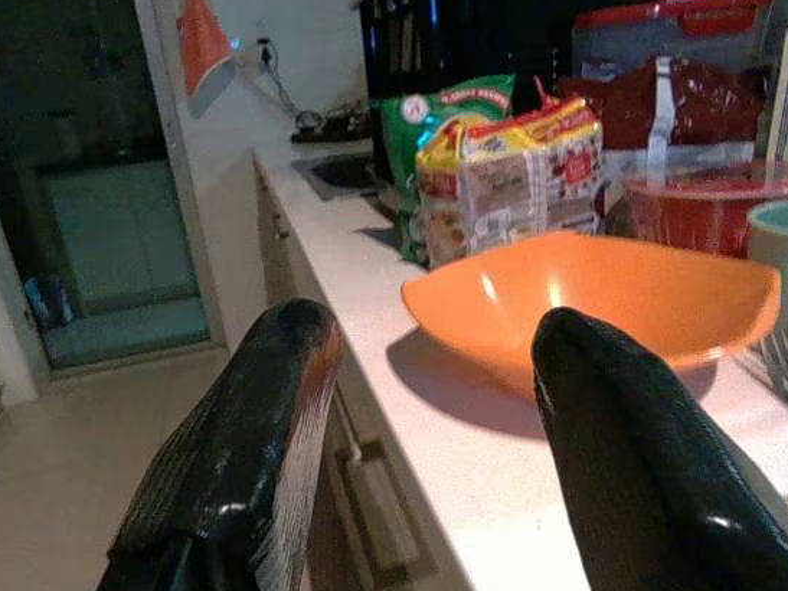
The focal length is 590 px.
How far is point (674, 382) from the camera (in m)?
0.074
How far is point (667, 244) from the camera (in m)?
0.432
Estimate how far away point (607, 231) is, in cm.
50.7
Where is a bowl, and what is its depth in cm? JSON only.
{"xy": [458, 304], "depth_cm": 37.5}
